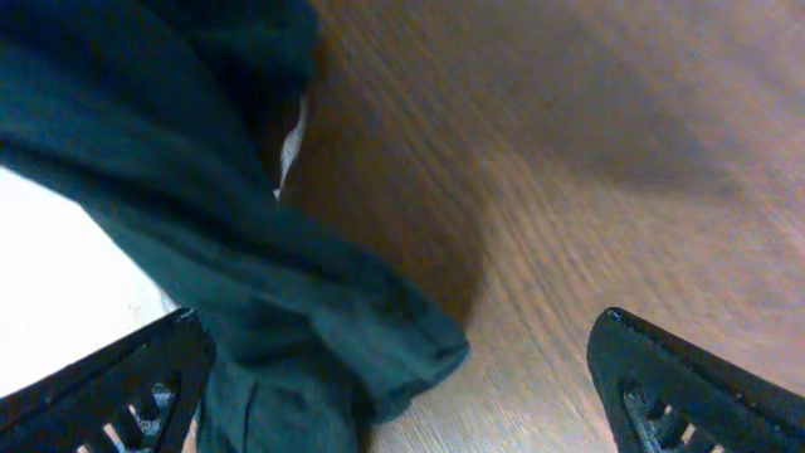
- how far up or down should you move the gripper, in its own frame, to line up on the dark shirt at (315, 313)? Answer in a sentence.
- In the tool frame, the vertical correction needed to align with the dark shirt at (315, 313) is 40 millimetres down.
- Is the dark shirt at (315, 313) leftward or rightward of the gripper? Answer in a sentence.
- Aligning the TCP with the dark shirt at (315, 313) requires a shift to the left.
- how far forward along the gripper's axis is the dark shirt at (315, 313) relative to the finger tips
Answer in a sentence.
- The approach depth from the fingertips to the dark shirt at (315, 313) is about 77 millimetres.
